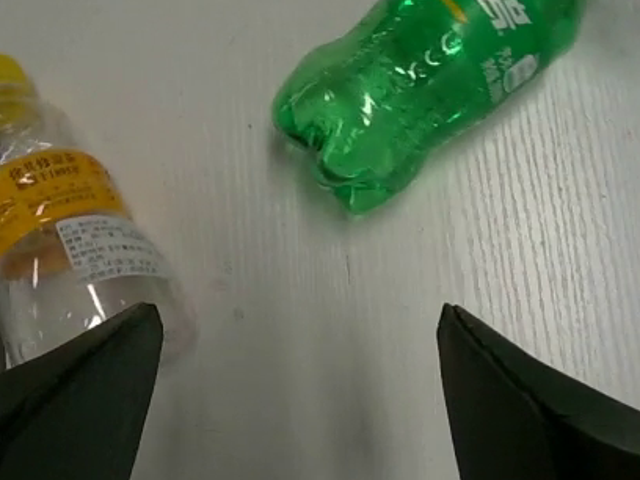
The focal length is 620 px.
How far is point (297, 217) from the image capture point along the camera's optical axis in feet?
0.870

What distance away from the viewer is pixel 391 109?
0.698ft

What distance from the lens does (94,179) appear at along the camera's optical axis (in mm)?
240

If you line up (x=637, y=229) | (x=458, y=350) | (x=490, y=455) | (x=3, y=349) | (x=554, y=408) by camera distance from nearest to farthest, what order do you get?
(x=554, y=408), (x=490, y=455), (x=458, y=350), (x=637, y=229), (x=3, y=349)

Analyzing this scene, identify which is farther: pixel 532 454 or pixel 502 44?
pixel 502 44

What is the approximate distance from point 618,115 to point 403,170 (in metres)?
0.099

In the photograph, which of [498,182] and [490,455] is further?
[498,182]

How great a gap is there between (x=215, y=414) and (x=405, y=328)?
8.9 centimetres

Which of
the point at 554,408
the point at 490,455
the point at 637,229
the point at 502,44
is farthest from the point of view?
the point at 637,229

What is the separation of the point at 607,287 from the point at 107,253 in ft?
0.644

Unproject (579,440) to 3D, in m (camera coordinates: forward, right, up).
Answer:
(0.073, 0.031, -0.024)

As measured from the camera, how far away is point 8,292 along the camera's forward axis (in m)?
0.229

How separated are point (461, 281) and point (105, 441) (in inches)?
6.77

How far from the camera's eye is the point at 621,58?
254 millimetres

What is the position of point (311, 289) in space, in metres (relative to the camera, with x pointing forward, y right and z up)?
(0.261, -0.004, -0.021)

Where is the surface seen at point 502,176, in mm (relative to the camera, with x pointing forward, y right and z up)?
(256, 76, 26)

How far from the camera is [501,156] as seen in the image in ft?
0.842

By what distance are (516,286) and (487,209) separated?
34 mm

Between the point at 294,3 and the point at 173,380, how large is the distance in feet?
0.571

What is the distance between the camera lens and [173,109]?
0.910 ft

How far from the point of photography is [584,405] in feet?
0.285

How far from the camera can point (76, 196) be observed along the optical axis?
0.756ft

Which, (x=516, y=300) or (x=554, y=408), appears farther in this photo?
(x=516, y=300)
